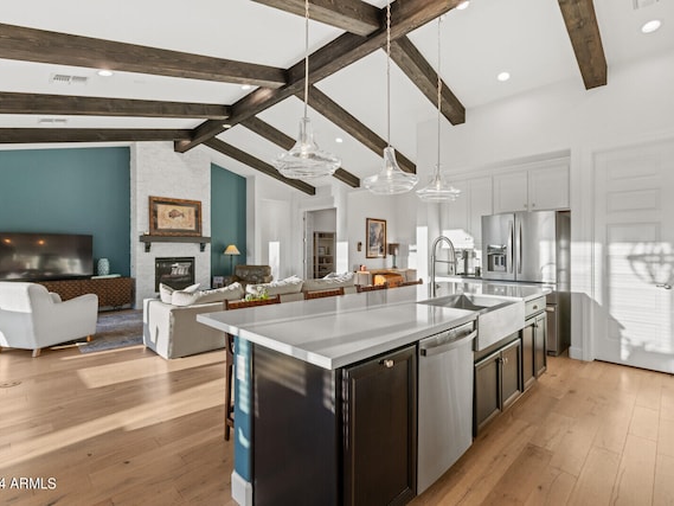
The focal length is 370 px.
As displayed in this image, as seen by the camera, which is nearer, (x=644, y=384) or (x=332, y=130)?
(x=644, y=384)

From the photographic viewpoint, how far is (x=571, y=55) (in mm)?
3701

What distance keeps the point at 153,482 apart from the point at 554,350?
395 cm

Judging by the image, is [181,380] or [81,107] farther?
[81,107]

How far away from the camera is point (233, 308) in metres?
2.51

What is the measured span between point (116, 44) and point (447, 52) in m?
3.43

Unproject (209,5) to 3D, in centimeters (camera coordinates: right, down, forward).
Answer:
(-113, -219, 329)

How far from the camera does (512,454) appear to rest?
2.16 metres

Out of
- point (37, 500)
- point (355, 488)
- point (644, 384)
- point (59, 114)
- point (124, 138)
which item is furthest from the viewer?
point (124, 138)

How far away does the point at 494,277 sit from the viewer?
4.61 meters

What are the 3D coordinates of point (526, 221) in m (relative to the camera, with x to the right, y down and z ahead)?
(2.24, -0.38, 4.23)

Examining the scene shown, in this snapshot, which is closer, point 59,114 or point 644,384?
point 644,384

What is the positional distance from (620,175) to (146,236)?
7.96m

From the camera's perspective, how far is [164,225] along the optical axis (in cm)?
801

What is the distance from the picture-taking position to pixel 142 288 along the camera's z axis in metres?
7.69

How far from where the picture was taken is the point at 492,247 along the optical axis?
4577mm

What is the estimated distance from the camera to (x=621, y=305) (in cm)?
376

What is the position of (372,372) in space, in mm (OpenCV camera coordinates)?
(143, 475, 1447)

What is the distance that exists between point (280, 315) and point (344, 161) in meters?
6.67

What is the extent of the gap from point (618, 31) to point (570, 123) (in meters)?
0.94

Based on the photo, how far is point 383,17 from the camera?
3469 mm

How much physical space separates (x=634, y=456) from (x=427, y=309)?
152 centimetres

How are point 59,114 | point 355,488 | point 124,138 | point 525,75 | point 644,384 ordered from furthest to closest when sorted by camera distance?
point 124,138 > point 59,114 > point 525,75 > point 644,384 > point 355,488
